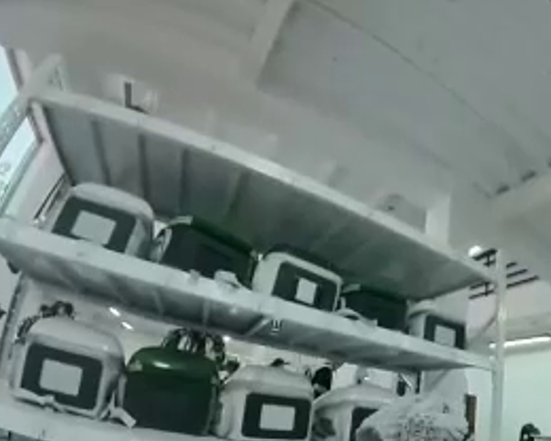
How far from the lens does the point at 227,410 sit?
0.920 metres

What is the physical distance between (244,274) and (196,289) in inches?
9.58

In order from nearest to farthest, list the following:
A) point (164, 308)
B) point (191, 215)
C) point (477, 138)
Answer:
point (164, 308), point (191, 215), point (477, 138)

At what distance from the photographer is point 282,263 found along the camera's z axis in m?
1.127

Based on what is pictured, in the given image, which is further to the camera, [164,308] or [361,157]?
[361,157]

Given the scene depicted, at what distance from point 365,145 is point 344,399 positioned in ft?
5.351

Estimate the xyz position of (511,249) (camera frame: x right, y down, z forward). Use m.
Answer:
(1.957, 0.134, 2.234)

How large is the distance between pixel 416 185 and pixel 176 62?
1.650 m

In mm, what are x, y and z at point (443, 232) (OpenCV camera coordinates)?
(1091, 31, 1949)

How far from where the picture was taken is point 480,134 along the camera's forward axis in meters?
1.889

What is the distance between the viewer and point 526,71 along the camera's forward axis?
142.9cm

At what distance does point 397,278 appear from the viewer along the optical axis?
5.062 feet

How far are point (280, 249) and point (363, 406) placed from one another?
25.35 inches

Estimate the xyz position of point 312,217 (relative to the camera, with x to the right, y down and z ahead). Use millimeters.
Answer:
(141, -14, 1285)

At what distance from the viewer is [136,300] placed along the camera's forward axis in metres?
1.286

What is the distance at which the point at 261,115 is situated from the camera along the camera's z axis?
2.066m

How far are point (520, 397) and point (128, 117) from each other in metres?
5.671

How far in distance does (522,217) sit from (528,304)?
2221 mm

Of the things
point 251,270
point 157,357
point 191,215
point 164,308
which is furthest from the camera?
point 191,215

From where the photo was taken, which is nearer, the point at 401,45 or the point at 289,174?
the point at 289,174

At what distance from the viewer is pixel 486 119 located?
1.785 metres

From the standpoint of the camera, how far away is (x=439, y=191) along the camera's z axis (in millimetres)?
2149

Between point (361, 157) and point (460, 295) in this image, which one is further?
point (361, 157)
